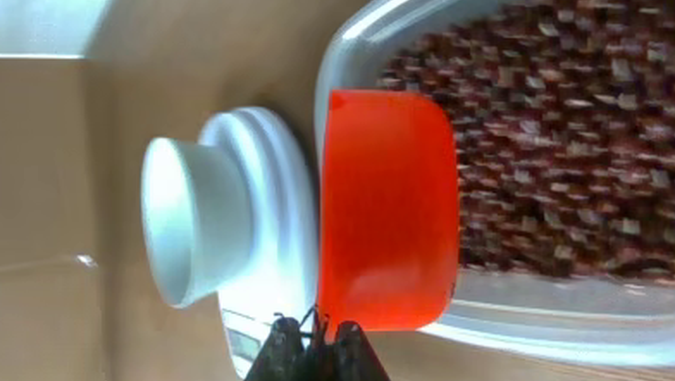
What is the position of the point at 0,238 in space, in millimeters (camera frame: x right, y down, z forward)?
(-636, 90, 1049)

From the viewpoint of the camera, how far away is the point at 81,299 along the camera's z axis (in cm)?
111.7

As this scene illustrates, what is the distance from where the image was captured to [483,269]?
0.659 feet

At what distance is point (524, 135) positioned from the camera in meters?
0.18

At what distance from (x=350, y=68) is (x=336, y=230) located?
5.05 inches

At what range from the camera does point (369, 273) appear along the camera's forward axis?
106mm

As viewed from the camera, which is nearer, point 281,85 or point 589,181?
point 589,181

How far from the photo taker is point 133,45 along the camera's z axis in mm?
777

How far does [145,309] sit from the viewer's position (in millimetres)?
833

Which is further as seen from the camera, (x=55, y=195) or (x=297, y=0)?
(x=55, y=195)

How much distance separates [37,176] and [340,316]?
45.07 inches

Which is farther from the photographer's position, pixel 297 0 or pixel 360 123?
pixel 297 0

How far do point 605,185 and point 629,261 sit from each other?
0.02 m

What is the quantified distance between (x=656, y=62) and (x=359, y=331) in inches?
4.53

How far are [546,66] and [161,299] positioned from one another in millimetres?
680

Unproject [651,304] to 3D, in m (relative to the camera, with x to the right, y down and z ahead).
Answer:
(0.079, 0.028, 0.143)

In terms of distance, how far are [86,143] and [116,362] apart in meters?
0.43

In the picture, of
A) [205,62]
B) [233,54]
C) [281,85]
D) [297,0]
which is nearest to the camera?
[297,0]

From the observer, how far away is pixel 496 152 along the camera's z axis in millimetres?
189

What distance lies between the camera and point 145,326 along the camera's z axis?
84.1 cm

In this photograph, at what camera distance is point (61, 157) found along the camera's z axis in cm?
110.9

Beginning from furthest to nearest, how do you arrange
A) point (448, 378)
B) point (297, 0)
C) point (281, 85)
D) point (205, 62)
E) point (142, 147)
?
point (142, 147) → point (205, 62) → point (281, 85) → point (297, 0) → point (448, 378)

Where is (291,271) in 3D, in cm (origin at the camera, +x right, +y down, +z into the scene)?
(-3.1, 5.3, 38.0)
